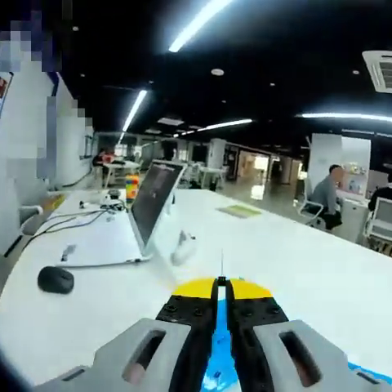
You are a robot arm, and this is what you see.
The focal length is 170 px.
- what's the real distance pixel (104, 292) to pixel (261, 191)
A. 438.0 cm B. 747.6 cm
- A
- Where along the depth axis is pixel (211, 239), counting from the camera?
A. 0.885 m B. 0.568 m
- B
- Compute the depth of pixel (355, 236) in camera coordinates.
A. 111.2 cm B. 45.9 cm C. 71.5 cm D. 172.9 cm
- D
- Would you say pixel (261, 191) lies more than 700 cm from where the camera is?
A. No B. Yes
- A
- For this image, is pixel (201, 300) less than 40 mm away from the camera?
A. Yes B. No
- B
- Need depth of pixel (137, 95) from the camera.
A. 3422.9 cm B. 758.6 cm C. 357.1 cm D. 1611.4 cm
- C
